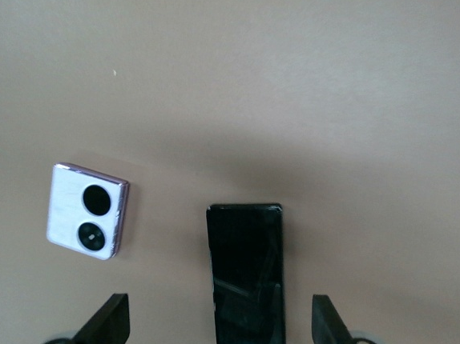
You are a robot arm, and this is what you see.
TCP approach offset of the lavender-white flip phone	0.146 m
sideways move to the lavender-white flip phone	left 0.143 m
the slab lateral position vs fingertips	right 0.016 m
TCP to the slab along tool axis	0.131 m
